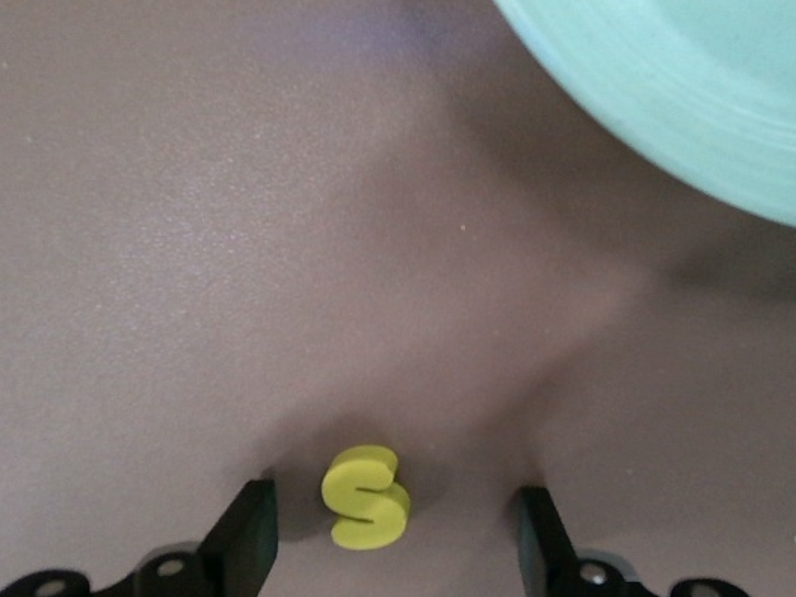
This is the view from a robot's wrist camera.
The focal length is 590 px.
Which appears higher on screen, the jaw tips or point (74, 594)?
the jaw tips
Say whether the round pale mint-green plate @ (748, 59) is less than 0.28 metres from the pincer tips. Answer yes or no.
yes
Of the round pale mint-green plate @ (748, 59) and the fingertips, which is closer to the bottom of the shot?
the fingertips
